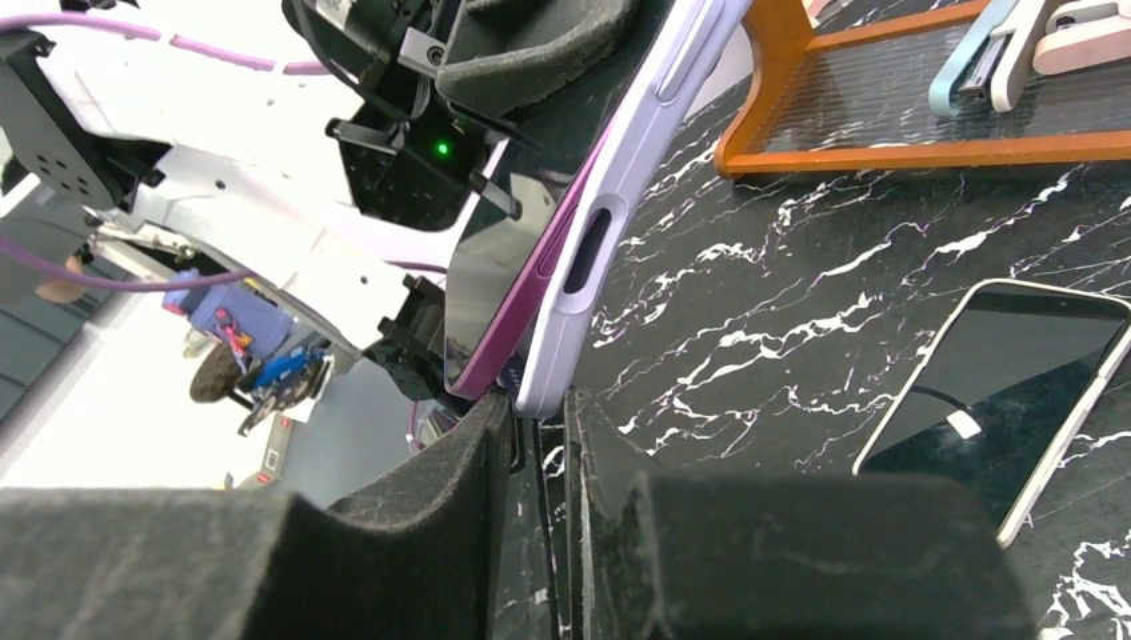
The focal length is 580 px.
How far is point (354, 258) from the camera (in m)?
0.465
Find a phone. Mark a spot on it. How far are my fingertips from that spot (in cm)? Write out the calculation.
Where the fingertips would meet: at (536, 394), depth ≈ 14.9 cm
Phone: at (979, 426), depth ≈ 29.7 cm
Forward = object depth - fingertip depth = 29.7 - 14.9 = 14.8 cm
Right of the fingertips ≈ 22.2 cm
Down from the fingertips ≈ 3.4 cm
Total distance = √(forward² + right² + down²) = √(14.8² + 22.2² + 3.4²) = 26.9 cm
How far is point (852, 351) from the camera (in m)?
0.373
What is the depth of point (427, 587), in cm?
6.4
